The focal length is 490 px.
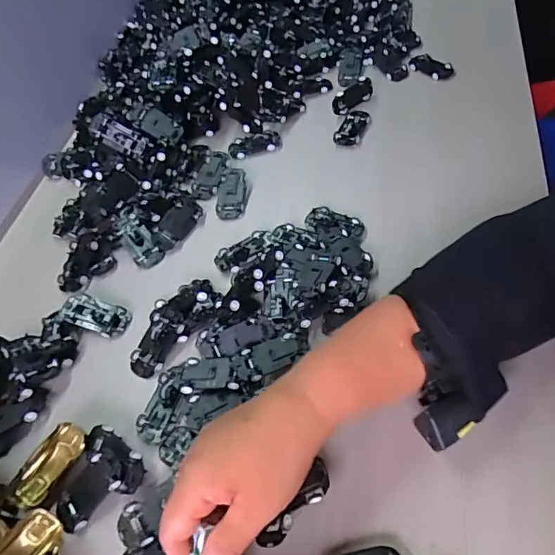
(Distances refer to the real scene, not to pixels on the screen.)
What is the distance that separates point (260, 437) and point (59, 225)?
397 mm

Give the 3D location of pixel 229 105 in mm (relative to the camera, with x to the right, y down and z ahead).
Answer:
(-57, -220, 624)

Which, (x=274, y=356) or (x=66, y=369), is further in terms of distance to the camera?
(x=66, y=369)

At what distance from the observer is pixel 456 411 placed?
0.341 metres

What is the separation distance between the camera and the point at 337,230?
0.495m

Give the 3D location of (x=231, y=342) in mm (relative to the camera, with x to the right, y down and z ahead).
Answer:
(-37, 56, 448)

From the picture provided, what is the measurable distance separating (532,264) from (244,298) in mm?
259

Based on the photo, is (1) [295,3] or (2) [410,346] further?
(1) [295,3]

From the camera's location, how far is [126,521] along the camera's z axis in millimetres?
380

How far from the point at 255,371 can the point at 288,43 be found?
1.648 ft

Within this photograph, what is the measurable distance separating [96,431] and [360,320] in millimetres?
237

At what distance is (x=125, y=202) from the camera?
593 mm

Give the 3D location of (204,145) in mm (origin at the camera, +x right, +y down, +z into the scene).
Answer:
(-89, -171, 636)

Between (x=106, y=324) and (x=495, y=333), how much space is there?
360 millimetres

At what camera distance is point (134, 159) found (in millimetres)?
630

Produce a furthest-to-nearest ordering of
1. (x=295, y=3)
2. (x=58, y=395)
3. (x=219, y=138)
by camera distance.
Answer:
(x=295, y=3)
(x=219, y=138)
(x=58, y=395)

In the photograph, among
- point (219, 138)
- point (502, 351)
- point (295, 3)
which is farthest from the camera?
point (295, 3)

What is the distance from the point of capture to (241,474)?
30.8 centimetres

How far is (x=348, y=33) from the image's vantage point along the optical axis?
71.3 centimetres

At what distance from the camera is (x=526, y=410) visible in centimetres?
37.8

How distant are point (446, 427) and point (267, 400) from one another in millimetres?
128

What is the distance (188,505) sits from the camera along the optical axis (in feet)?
1.031

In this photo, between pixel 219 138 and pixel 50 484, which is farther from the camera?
pixel 219 138
